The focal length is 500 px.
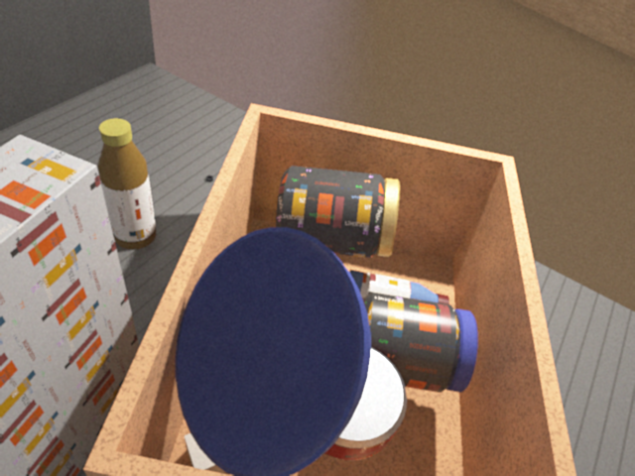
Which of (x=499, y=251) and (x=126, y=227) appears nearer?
(x=499, y=251)

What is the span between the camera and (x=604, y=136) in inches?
97.30

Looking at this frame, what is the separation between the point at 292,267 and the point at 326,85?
2.19 metres

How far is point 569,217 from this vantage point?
200.3 cm

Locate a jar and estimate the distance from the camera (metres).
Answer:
[424, 340], 0.426 metres

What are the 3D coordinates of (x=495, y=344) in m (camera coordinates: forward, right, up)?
(0.467, 0.166, -0.100)

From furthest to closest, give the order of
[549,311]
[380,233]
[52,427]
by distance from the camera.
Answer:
[549,311] > [380,233] > [52,427]

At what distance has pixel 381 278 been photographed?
57.7 centimetres

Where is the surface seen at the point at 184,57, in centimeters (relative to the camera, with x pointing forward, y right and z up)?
(243.6, -65.0, 88.2)

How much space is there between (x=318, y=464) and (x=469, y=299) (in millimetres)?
244

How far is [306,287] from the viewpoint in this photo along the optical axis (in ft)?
1.26

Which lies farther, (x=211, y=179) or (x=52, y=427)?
(x=211, y=179)

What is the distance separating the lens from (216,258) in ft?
1.25

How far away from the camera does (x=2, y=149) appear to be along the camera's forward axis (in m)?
0.30

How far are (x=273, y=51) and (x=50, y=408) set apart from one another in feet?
8.18

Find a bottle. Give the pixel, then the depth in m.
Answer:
(125,186), 0.541 m

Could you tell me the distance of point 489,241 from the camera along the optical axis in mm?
541

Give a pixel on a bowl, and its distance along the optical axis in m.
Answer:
(272, 353), 0.393 m

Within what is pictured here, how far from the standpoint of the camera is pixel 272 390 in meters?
0.38

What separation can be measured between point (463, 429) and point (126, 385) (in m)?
0.34
